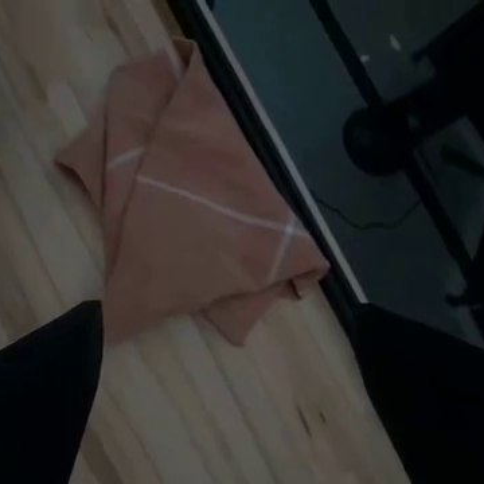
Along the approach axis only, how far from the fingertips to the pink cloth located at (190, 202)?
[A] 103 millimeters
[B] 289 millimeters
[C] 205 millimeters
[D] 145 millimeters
[B]
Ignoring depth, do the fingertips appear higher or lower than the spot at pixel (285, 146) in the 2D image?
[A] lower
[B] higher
[A]
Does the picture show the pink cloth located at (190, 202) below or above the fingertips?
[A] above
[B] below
[A]
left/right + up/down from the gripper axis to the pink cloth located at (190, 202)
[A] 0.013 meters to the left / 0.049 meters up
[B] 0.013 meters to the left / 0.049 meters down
[B]
